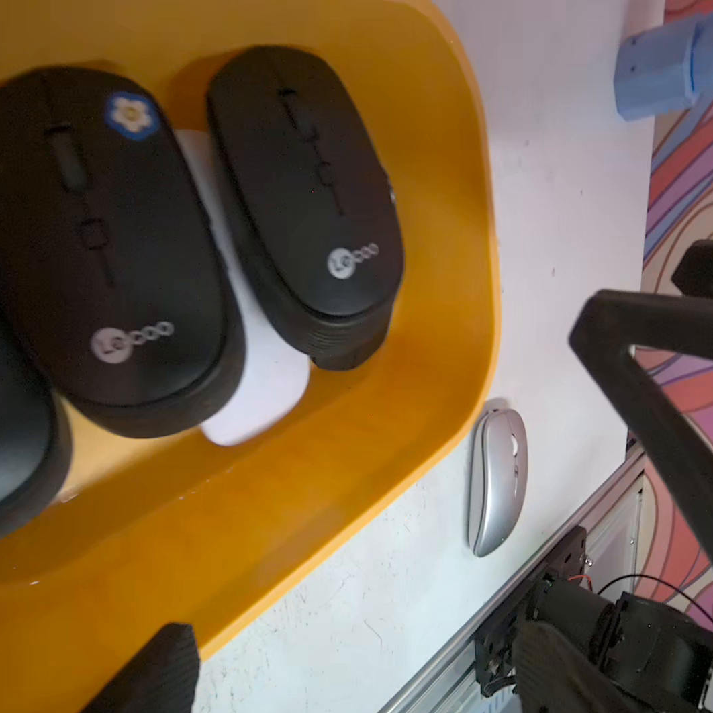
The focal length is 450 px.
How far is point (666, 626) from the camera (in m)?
0.359
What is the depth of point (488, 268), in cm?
20.2
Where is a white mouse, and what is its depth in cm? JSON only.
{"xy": [264, 391], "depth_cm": 18.4}
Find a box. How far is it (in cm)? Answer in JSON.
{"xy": [139, 558], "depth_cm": 16.9}
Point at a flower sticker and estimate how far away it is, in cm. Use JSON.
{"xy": [131, 115], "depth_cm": 12.3}
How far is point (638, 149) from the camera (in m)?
0.442
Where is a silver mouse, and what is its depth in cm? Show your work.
Pixel: (495, 473)
Opposite edges: (493, 551), (502, 401)
Size in the image = sqrt((502 - 493)^2 + (551 - 401)^2) = 150 px
Actual size: about 11.0 cm
Depth = focal length * actual size / size in the image = 450 * 11.0 / 150 = 33.0 cm
